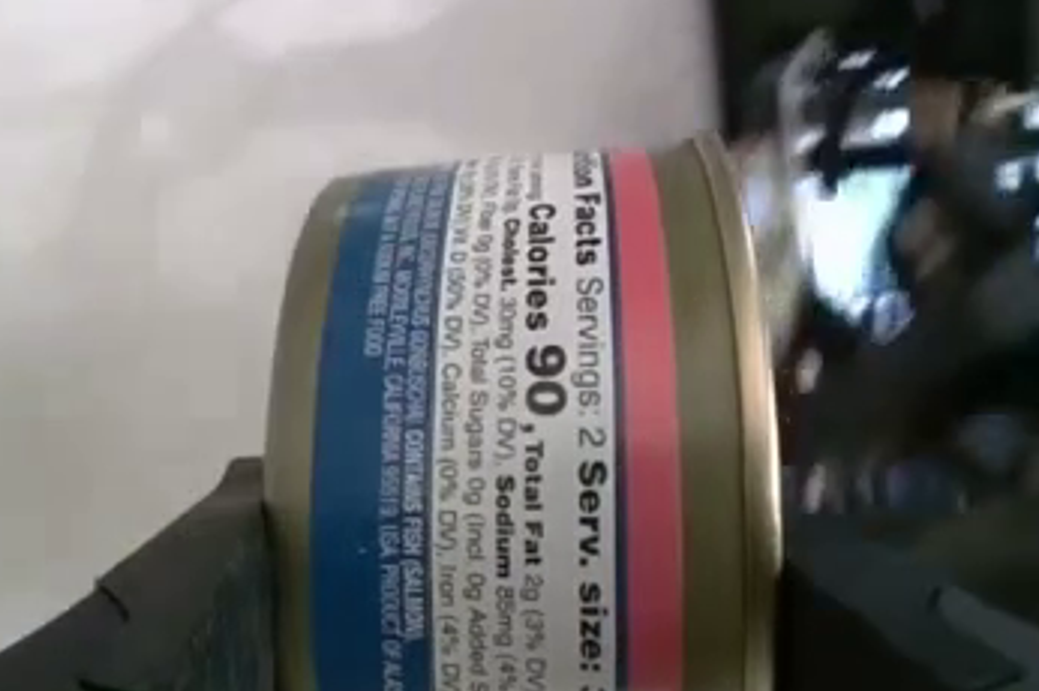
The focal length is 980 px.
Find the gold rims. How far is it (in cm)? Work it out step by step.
Location: (295, 470)
Edge pixels: (262, 506), (782, 506)
Size in pixels = 782 − 262 = 520 px
True size ≈ 4.4 cm
Distance = focal length × true size / size in pixels = 980 × 4.4 / 520 = 8.3 cm
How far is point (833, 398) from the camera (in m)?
0.248
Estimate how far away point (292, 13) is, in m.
0.215
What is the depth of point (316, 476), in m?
0.085
